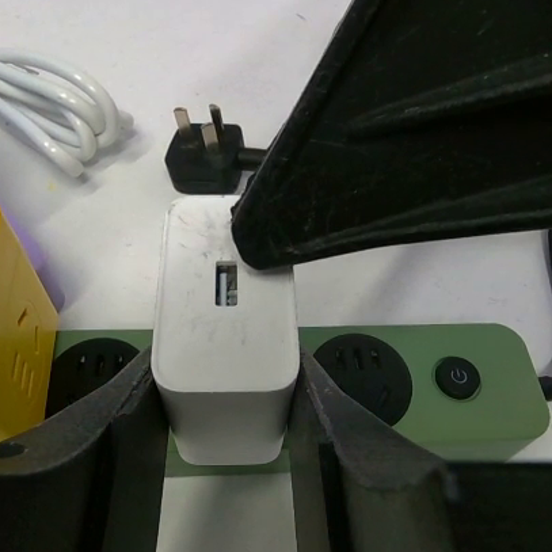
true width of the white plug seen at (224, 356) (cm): 3.0
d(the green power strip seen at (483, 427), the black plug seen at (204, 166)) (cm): 16.5
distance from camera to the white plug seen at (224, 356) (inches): 4.4
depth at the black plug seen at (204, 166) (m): 0.253
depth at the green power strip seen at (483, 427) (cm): 17.8
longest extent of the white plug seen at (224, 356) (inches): 2.9
